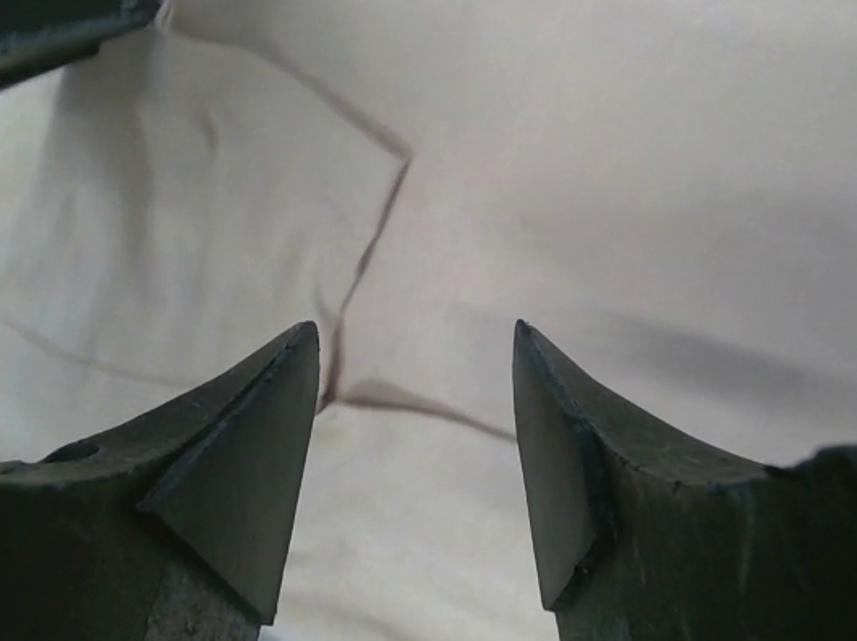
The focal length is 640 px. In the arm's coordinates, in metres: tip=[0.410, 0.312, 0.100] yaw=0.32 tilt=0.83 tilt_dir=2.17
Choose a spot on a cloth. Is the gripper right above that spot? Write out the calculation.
Cloth: pixel (655, 86)
Going straight down, the gripper lands at: (489, 293)
Gap right in the image ≈ 0.054 m
Gap up in the image ≈ 0.070 m
Image right, in the arm's axes = (cos(yaw), sin(yaw)) = (cos(0.32), sin(0.32)) = (0.949, 0.315)
Image up, in the arm's axes = (-sin(yaw), cos(yaw)) = (-0.315, 0.949)
Move = gap right × image right + gap up × image up = 0.054 × (0.949, 0.315) + 0.070 × (-0.315, 0.949) = (0.029, 0.083) m
Goal = tip + move = (0.410, 0.312) + (0.029, 0.083) = (0.439, 0.395) m
Distance to move = √(0.029² + 0.083²) = 0.088 m
Lined up (within 0.02 m)? 0.088 ≥ 0.02, so no
